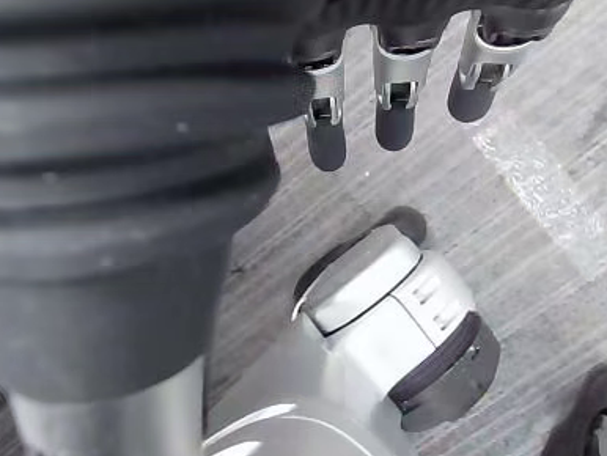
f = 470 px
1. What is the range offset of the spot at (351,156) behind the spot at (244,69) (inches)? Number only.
21.6
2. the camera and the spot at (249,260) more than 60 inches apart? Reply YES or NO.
NO
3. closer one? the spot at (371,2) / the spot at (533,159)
spot at (371,2)
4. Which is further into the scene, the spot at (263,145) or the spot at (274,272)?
spot at (274,272)
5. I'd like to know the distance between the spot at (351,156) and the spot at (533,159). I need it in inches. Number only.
8.4
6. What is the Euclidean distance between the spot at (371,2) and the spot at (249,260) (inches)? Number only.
21.7
